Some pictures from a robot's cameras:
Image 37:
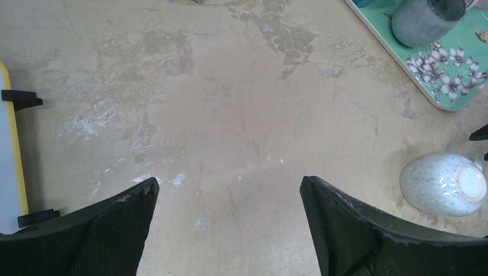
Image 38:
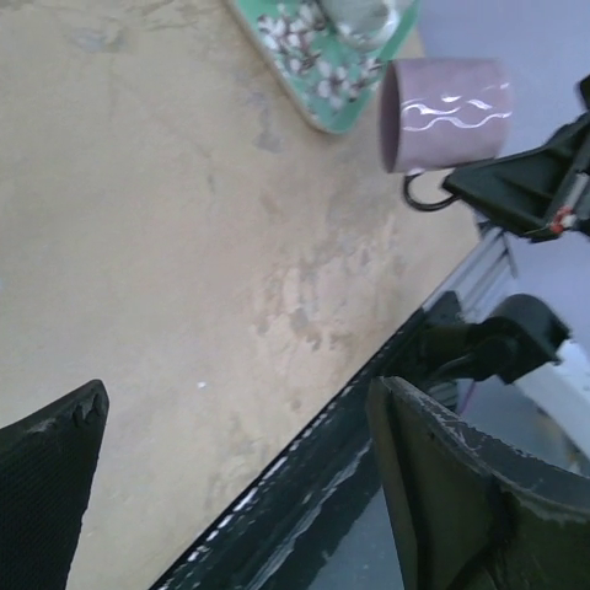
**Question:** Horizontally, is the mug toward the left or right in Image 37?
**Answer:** right

